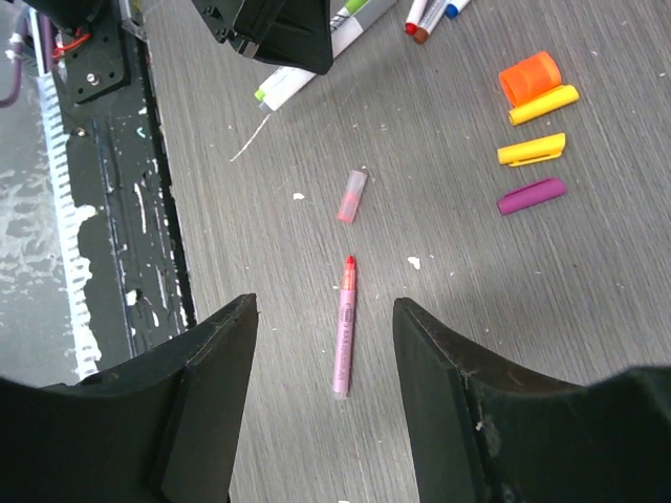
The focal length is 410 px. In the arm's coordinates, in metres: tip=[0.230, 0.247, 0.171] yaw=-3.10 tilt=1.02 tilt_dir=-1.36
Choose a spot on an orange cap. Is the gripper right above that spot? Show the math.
Orange cap: pixel (535, 75)
Going straight down, the gripper lands at: (386, 306)
Offset right in the picture ≈ 0.105 m
Offset up in the picture ≈ 0.151 m
Picture right, in the arm's axes = (cos(yaw), sin(yaw)) = (cos(-3.10), sin(-3.10)) = (-0.999, -0.042)
Picture up, in the arm's axes = (-sin(yaw), cos(yaw)) = (0.042, -0.999)
Move = offset right × picture right + offset up × picture up = 0.105 × (-0.999, -0.042) + 0.151 × (0.042, -0.999) = (-0.099, -0.155) m
New position = tip + move = (0.230, 0.247) + (-0.099, -0.155) = (0.131, 0.092) m
Length of the move = √((-0.099)² + (-0.155)²) = 0.184 m
Lined up (within 0.02 m)? 0.184 ≥ 0.02, so no
